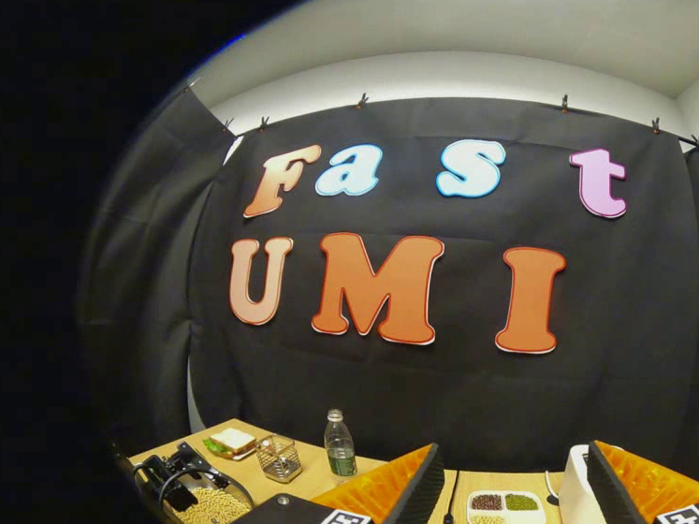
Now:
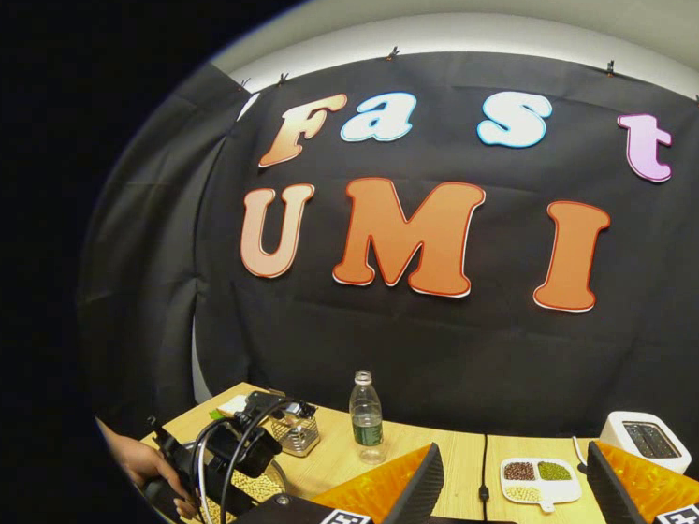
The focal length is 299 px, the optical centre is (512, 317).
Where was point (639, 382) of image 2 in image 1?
[609, 417]
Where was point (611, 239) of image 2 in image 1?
[568, 280]
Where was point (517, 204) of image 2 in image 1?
[474, 253]
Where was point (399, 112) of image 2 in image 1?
[366, 166]
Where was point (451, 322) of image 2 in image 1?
[419, 366]
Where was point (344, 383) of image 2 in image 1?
[322, 421]
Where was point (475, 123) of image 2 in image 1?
[435, 175]
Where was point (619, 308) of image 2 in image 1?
[582, 346]
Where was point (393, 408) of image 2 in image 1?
[370, 446]
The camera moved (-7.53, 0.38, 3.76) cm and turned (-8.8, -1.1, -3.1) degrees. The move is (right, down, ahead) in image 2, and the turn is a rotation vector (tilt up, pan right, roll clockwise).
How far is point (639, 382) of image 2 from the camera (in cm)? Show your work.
Match in image 1: (609, 417)
Lens distortion: too large to triangulate
Estimated depth ≈ 70.2 cm
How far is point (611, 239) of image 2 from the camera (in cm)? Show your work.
Match in image 1: (568, 280)
Lens distortion: too large to triangulate
Estimated depth ≈ 64.6 cm
